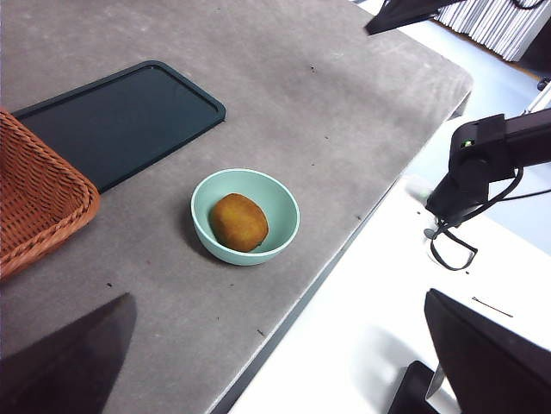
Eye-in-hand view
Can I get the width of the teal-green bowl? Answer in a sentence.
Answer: Width-wise, the teal-green bowl comes in at 4.7 inches.
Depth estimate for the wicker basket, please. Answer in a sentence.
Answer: The camera sees the wicker basket at a depth of 16.1 inches.
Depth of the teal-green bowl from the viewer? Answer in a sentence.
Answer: The distance from the camera to the teal-green bowl is 19.1 inches.
